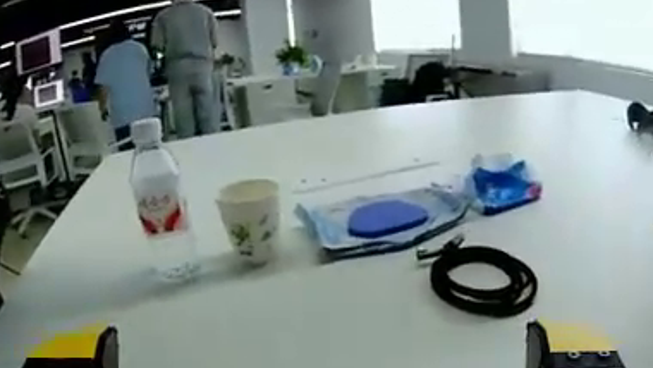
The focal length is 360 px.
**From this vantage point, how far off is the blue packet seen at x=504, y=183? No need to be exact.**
Around 51 cm

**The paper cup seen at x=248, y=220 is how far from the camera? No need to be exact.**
Around 38 cm

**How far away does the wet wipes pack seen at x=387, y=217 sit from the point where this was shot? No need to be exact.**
Around 46 cm

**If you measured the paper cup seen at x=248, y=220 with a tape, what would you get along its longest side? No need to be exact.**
Around 9 cm

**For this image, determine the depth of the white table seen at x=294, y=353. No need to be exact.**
Around 27 cm

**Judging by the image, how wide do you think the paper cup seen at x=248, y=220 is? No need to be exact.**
Around 6 cm

